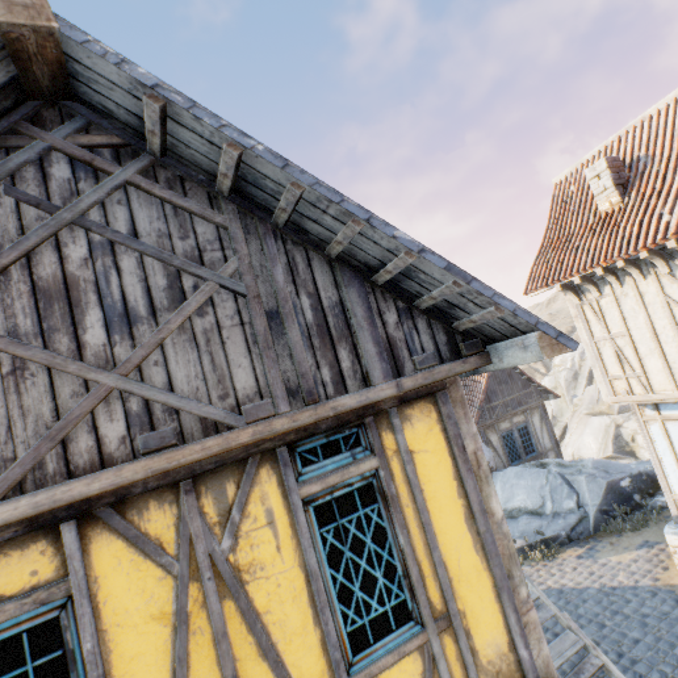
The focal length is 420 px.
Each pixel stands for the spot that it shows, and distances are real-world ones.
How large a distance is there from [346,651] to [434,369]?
2.28m

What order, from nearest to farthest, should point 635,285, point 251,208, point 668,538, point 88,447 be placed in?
point 88,447 < point 251,208 < point 635,285 < point 668,538

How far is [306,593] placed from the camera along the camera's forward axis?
3.28 meters

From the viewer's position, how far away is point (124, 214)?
124 inches

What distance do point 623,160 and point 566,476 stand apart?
9.71 metres

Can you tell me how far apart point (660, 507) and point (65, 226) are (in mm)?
15410

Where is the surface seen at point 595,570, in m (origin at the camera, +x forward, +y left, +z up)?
(10.36, -6.40, -5.73)

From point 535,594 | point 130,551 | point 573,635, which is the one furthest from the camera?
point 535,594

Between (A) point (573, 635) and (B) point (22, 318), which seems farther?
(A) point (573, 635)

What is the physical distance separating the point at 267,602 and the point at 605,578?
1036 cm

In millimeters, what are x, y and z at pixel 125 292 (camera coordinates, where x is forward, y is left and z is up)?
(3036, 1496, 336)

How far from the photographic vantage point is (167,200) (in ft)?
10.7

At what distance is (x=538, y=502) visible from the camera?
44.2 ft

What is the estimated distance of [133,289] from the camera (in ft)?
10.0

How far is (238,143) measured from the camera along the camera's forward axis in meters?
2.86

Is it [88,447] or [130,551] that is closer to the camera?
[88,447]

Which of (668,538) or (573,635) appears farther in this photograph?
(668,538)

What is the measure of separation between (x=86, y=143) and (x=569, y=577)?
1289 centimetres

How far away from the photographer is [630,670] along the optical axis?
288 inches

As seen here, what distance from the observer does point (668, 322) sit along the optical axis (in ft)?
25.7

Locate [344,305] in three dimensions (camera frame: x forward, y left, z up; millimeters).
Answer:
(3627, -60, 297)

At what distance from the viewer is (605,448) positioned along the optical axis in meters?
35.3

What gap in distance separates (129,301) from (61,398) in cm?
75
